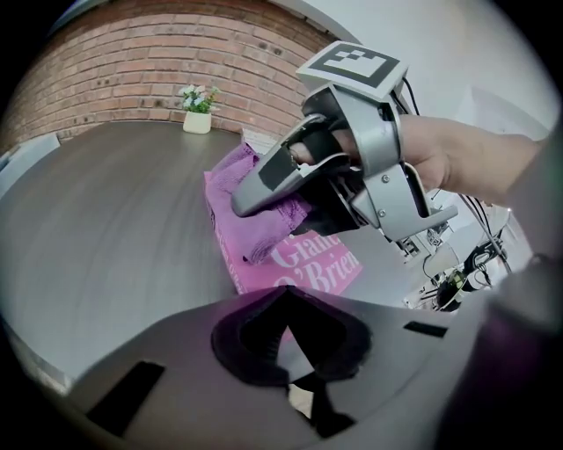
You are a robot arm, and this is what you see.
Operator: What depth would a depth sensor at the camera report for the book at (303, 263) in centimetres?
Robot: 14.2
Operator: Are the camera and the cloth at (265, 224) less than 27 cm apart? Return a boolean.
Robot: True
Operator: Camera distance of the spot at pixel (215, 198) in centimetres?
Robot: 13.6
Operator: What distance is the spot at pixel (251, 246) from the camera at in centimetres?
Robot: 12.8
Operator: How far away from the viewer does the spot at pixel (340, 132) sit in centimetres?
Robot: 9.6
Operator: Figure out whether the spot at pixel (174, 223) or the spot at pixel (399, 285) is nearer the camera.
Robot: spot at pixel (174, 223)
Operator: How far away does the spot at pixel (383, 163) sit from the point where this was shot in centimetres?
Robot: 7.9
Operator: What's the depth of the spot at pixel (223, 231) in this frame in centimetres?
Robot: 13.5
